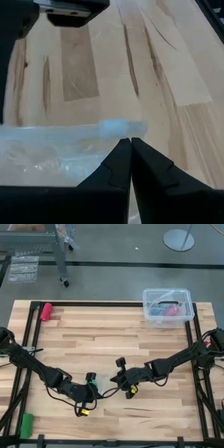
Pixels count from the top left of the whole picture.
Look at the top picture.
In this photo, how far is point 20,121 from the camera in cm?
23.2

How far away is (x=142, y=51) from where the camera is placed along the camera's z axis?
28.8cm

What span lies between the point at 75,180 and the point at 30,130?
77 millimetres

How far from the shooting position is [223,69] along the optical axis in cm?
26.6

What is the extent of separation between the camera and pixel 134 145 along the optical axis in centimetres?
9.4

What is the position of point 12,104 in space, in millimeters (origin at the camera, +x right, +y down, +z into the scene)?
(-122, -9, 244)

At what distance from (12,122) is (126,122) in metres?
0.13

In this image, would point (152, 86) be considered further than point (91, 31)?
No

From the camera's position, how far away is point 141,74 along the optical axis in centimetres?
26.5

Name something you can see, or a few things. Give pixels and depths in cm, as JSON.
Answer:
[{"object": "zip strip", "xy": [119, 129], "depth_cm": 22.3}]

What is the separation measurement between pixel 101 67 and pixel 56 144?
0.12 m

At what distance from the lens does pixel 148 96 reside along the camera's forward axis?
246 millimetres

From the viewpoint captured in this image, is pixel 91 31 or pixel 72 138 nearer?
pixel 72 138

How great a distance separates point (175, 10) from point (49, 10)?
0.26 metres

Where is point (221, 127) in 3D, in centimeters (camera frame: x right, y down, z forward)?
(12.1, 1.7, 22.3)

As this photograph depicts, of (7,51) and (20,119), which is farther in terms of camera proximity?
(20,119)

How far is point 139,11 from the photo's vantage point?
34.0 centimetres

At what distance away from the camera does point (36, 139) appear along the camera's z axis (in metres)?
0.22
